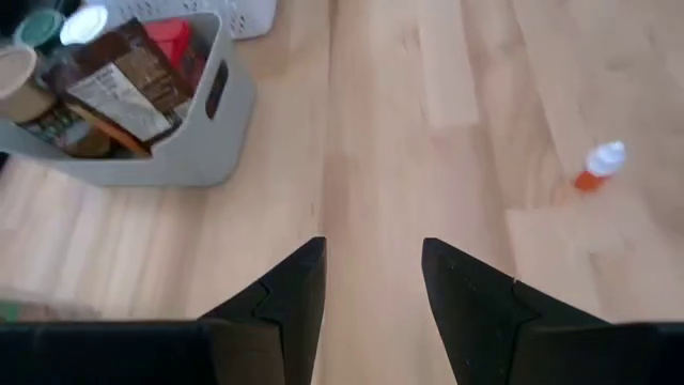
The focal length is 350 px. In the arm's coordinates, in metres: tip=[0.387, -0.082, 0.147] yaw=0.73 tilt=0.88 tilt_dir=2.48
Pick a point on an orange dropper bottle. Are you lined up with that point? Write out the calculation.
Orange dropper bottle: pixel (597, 172)
Spot straight below the gripper: (405, 329)
Error right in the picture ≈ 0.137 m
Error up in the picture ≈ 0.090 m
Picture right, in the arm's axes = (cos(yaw), sin(yaw)) = (cos(0.73), sin(0.73)) = (0.745, 0.667)
Picture up, in the arm's axes = (-sin(yaw), cos(yaw)) = (-0.667, 0.745)
Move = error right × picture right + error up × picture up = 0.137 × (0.745, 0.667) + 0.090 × (-0.667, 0.745) = (0.042, 0.158) m
New position = tip + move = (0.387, -0.082) + (0.042, 0.158) = (0.429, 0.076) m
Length of the move = √(0.042² + 0.158²) = 0.163 m
Lined up (within 0.02 m)? 0.163 ≥ 0.02, so no
